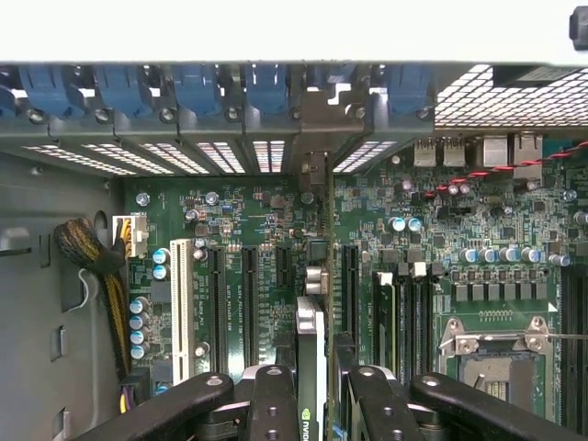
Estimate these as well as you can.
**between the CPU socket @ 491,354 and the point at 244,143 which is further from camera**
the CPU socket @ 491,354

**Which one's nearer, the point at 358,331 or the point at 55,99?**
the point at 55,99

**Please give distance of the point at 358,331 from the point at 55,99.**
19.5 centimetres

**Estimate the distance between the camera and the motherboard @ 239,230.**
22.6 centimetres

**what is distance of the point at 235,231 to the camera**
22.5 centimetres

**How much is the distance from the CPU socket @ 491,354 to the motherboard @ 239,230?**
18.0 centimetres

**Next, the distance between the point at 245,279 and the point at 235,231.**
3.0 centimetres

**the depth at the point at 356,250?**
22.3 centimetres

